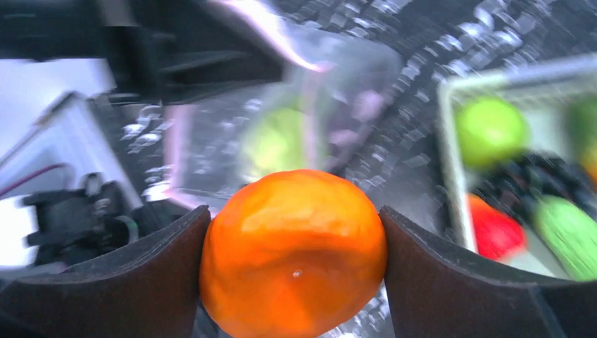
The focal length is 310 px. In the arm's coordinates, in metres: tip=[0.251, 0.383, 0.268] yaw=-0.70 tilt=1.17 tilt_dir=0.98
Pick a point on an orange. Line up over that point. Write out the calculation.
Orange: at (295, 257)
Where the gripper would land: (295, 211)
Gap right in the picture ≈ 0.011 m
Gap up in the picture ≈ -0.022 m
Picture right, in the arm's axes = (cos(yaw), sin(yaw)) = (cos(-0.70), sin(-0.70)) = (0.765, -0.644)
Picture up, in the arm's axes = (-sin(yaw), cos(yaw)) = (0.644, 0.765)
Move = gap right * picture right + gap up * picture up = 0.011 * (0.765, -0.644) + (-0.022) * (0.644, 0.765) = (-0.006, -0.024) m
Target = tip + move = (0.251, 0.383) + (-0.006, -0.024) = (0.245, 0.359) m
Distance to move = sqrt((-0.006)^2 + (-0.024)^2) = 0.025 m
Lined up to begin with (within 0.02 m)? 0.025 >= 0.02, so no
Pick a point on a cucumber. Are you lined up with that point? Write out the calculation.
Cucumber: at (564, 225)
Where the gripper would land: (295, 211)
Gap right in the picture ≈ 0.210 m
Gap up in the picture ≈ 0.005 m, ignoring height (the point only appears below the landing spot because of the viewpoint)
Picture right, in the arm's axes = (cos(yaw), sin(yaw)) = (cos(-0.70), sin(-0.70)) = (0.765, -0.644)
Picture up, in the arm's axes = (-sin(yaw), cos(yaw)) = (0.644, 0.765)
Move = gap right * picture right + gap up * picture up = 0.210 * (0.765, -0.644) + 0.005 * (0.644, 0.765) = (0.164, -0.131) m
Target = tip + move = (0.251, 0.383) + (0.164, -0.131) = (0.415, 0.252) m
Distance to move = sqrt(0.164^2 + (-0.131)^2) = 0.210 m
Lined up (within 0.02 m)? 0.210 >= 0.02, so no
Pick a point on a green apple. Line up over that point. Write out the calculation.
Green apple: at (492, 124)
Where the gripper would land: (295, 211)
Gap right in the picture ≈ 0.163 m
Gap up in the picture ≈ 0.107 m
Picture right, in the arm's axes = (cos(yaw), sin(yaw)) = (cos(-0.70), sin(-0.70)) = (0.765, -0.644)
Picture up, in the arm's axes = (-sin(yaw), cos(yaw)) = (0.644, 0.765)
Move = gap right * picture right + gap up * picture up = 0.163 * (0.765, -0.644) + 0.107 * (0.644, 0.765) = (0.194, -0.023) m
Target = tip + move = (0.251, 0.383) + (0.194, -0.023) = (0.445, 0.360) m
Distance to move = sqrt(0.194^2 + (-0.023)^2) = 0.195 m
Lined up to begin with (within 0.02 m)? 0.195 >= 0.02, so no
